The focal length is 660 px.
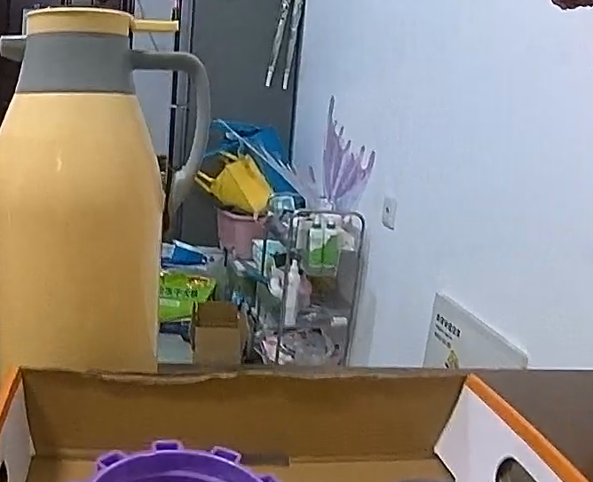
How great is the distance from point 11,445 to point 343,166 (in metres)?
2.102

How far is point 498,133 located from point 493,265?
0.956 ft

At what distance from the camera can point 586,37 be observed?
3.645 feet

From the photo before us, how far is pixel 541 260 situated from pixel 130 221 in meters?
0.986

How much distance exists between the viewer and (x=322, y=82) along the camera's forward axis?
8.868ft

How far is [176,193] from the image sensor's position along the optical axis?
50.6cm

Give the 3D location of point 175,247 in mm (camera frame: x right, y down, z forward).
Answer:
(-553, 25, 3016)

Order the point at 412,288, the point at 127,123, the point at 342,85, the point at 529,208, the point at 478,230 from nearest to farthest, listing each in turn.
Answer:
the point at 127,123 < the point at 529,208 < the point at 478,230 < the point at 412,288 < the point at 342,85

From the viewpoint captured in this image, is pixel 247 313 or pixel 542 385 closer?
pixel 542 385

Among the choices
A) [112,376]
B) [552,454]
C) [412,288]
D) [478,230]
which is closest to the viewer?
[552,454]

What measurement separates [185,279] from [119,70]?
234.6cm

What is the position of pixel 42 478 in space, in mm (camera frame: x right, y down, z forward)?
(-165, 154, 391)

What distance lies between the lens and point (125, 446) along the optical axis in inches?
16.93

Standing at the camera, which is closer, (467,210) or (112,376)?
(112,376)

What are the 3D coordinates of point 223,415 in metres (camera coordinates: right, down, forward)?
(-0.049, 0.120, 0.443)

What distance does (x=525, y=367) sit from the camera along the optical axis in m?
1.254

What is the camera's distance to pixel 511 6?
1350 mm

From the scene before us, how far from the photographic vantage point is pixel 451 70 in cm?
163.8

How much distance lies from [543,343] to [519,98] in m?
0.504

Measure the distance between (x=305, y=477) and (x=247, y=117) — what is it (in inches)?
107.62

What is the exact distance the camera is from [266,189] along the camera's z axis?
262.7cm

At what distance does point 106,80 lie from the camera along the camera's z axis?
0.456 meters

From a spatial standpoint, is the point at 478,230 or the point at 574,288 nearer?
the point at 574,288
